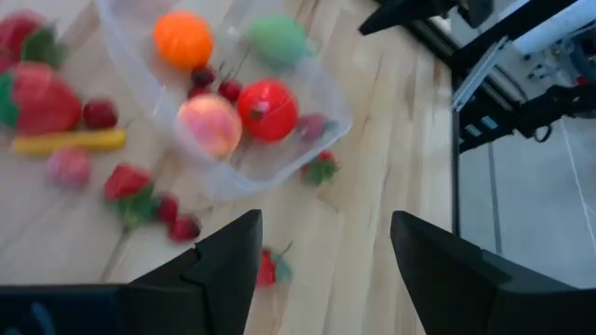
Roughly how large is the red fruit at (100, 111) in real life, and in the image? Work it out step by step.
Actual size ≈ 2.3 cm
Opposite edges: (100, 99), (100, 128)
Size in the image = 128 − 99 = 29 px
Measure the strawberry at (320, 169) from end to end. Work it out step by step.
Actual size ≈ 3.9 cm
Opposite edges: (305, 181), (334, 159)
Size in the image = √((334 − 305)² + (181 − 159)²) = 36 px
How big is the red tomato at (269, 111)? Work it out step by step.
Actual size ≈ 5.5 cm
Opposite edges: (250, 86), (286, 134)
Size in the image = √((286 − 250)² + (134 − 86)²) = 60 px
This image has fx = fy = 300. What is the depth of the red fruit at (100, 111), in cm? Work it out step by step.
Distance from the camera = focal length × actual size ÷ size in the image = 300 × 2.3 ÷ 29 = 23.8 cm
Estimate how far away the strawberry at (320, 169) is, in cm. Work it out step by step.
Distance from the camera = focal length × actual size ÷ size in the image = 300 × 3.9 ÷ 36 = 32.5 cm
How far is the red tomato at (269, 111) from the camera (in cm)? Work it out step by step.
Distance from the camera = focal length × actual size ÷ size in the image = 300 × 5.5 ÷ 60 = 27.5 cm
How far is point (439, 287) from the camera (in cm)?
7.7
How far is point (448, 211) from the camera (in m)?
0.448
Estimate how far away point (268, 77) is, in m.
0.349
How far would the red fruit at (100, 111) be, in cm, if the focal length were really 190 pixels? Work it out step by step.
Distance from the camera = focal length × actual size ÷ size in the image = 190 × 2.3 ÷ 29 = 15.1 cm
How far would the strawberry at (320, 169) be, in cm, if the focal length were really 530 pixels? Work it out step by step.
Distance from the camera = focal length × actual size ÷ size in the image = 530 × 3.9 ÷ 36 = 57.4 cm
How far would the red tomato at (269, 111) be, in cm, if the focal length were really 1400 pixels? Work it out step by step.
Distance from the camera = focal length × actual size ÷ size in the image = 1400 × 5.5 ÷ 60 = 128.3 cm
